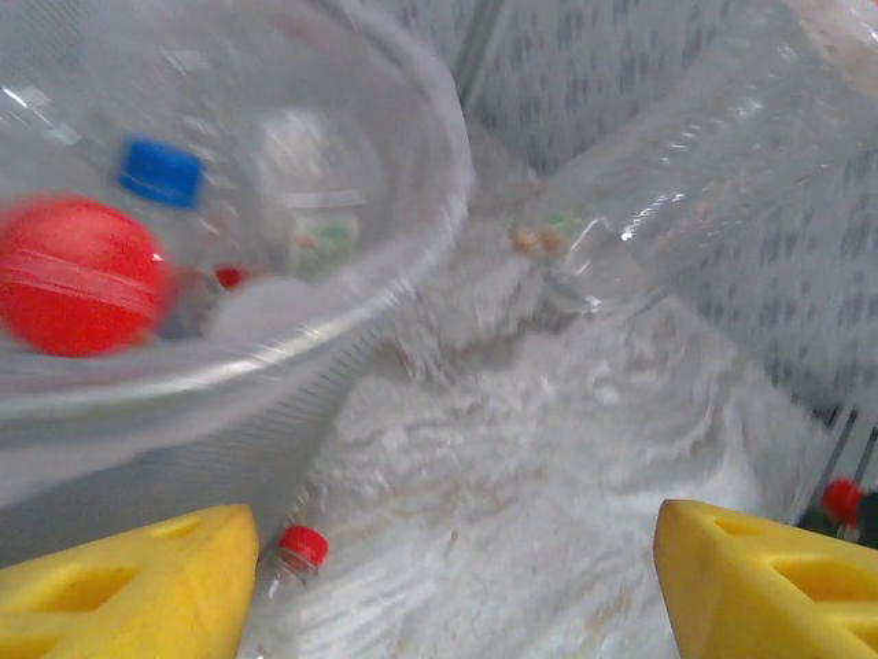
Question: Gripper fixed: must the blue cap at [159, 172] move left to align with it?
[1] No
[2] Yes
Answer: [1]

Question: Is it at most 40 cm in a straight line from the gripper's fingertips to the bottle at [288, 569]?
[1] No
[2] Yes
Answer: [2]

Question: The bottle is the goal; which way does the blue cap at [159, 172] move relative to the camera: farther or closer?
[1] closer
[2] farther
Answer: [2]

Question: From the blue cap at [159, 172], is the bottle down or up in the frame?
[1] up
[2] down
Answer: [2]

